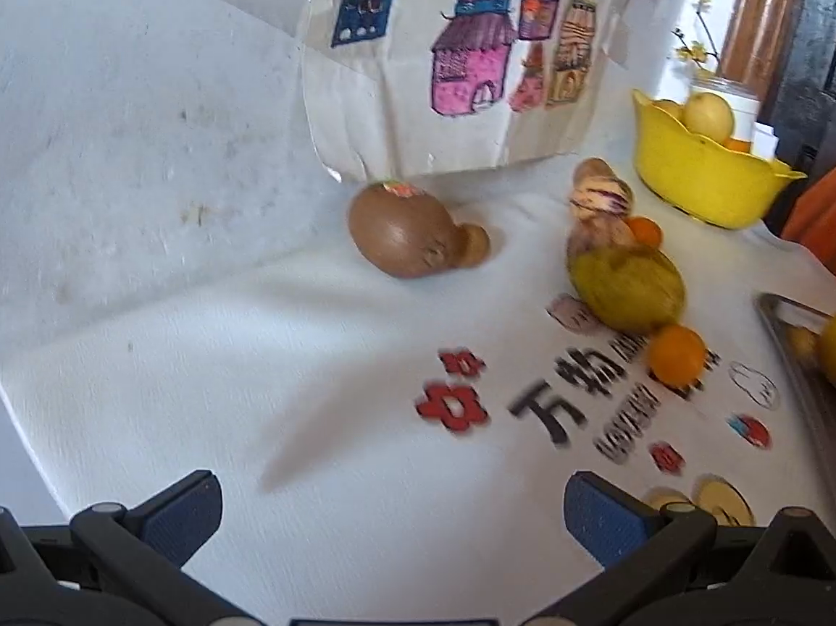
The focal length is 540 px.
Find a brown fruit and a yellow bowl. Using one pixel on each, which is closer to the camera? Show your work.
Brown fruit: pixel (397, 223), depth ~ 27.2 cm
Yellow bowl: pixel (727, 188), depth ~ 45.8 cm
Comparison: 27.2 < 45.8
Closer to the camera: brown fruit
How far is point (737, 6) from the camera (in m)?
0.47
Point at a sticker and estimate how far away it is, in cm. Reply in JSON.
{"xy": [747, 426], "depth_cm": 25.3}
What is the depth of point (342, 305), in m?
0.27
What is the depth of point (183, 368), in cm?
21.1
